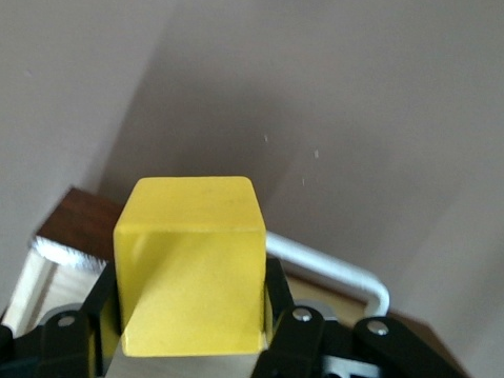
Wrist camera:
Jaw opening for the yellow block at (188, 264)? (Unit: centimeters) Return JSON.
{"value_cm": 5.0}
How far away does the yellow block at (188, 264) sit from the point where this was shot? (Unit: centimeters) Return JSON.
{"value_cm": 13.5}
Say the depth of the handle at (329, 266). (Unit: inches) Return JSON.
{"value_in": 11.0}
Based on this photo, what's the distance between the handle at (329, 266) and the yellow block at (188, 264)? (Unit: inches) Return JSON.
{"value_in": 6.9}
